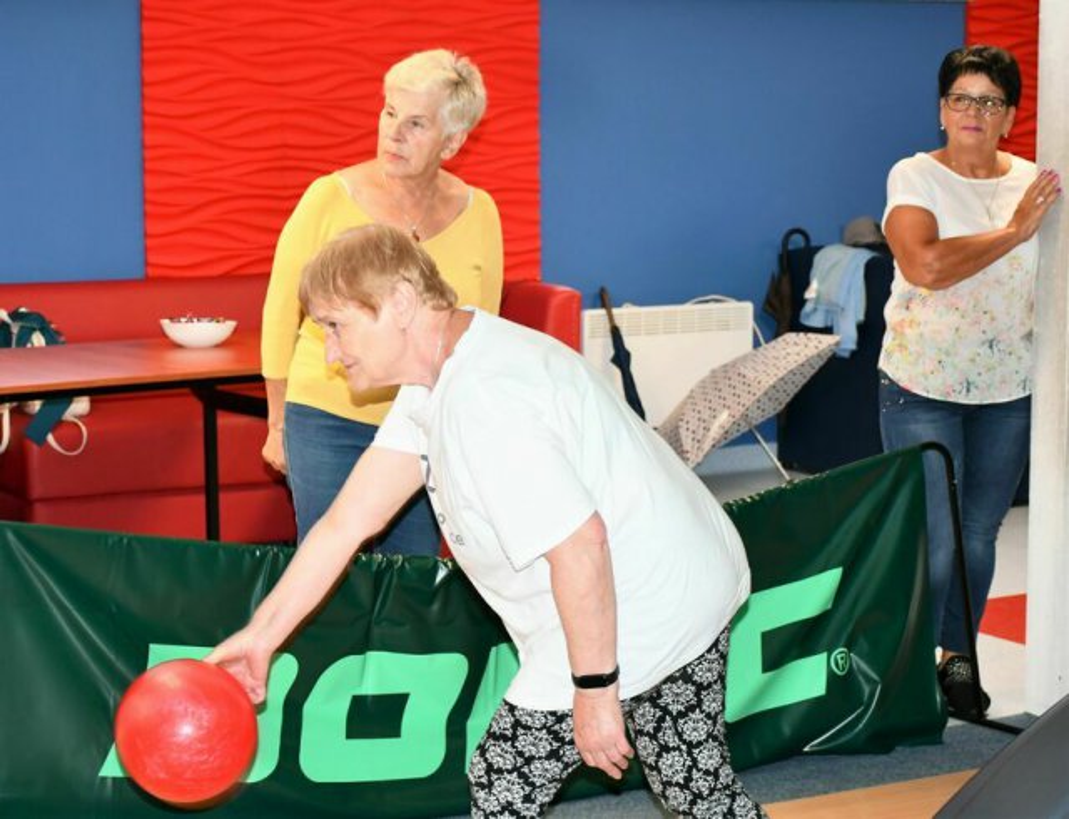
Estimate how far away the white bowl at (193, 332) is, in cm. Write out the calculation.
Opposite edges: (160, 325), (237, 325)
Actual size ~ 24.6 cm
Size in pixels = 237 - 160 = 77 px
Focal length ~ 1660 px
Distance from the camera = focal length * actual size / size in pixels = 1660 * 24.6 / 77 = 530.3 cm
